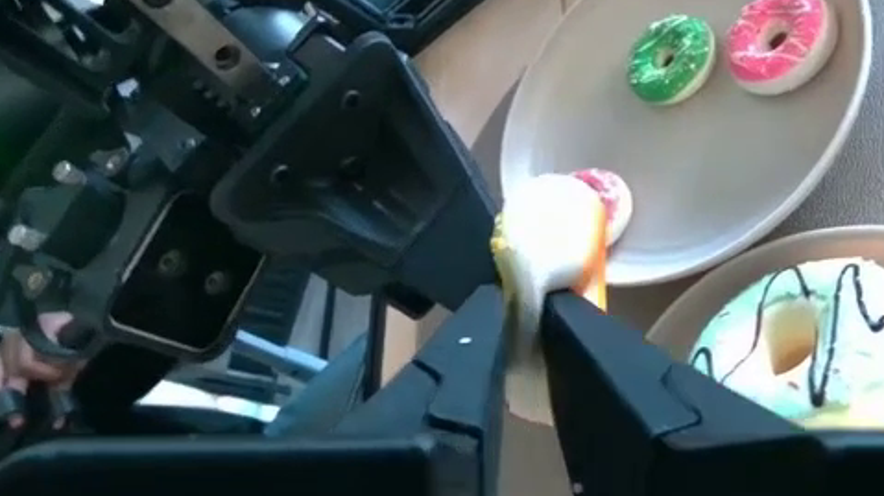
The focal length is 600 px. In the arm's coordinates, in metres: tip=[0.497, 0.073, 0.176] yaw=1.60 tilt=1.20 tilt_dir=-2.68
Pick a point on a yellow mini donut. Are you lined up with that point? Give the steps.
Yellow mini donut: pixel (549, 227)
Where the gripper would land if it went straight down: (877, 471)
Offset right in the picture ≈ 0.005 m (measured in the arm's xy plane; from this camera angle, the point appears left of the landing spot)
Offset up in the picture ≈ 0.016 m
Picture right, in the arm's axes = (cos(yaw), sin(yaw)) = (cos(1.60), sin(1.60)) = (-0.029, 1.000)
Picture up, in the arm's axes = (-sin(yaw), cos(yaw)) = (-1.000, -0.029)
Move = offset right * picture right + offset up * picture up = 0.005 * (-0.029, 1.000) + 0.016 * (-1.000, -0.029) = (-0.016, 0.005) m
New position = tip + move = (0.497, 0.073) + (-0.016, 0.005) = (0.481, 0.078) m
Length of the move = sqrt((-0.016)^2 + 0.005^2) = 0.017 m
Lined up (within 0.02 m)? 0.017 < 0.02, so yes
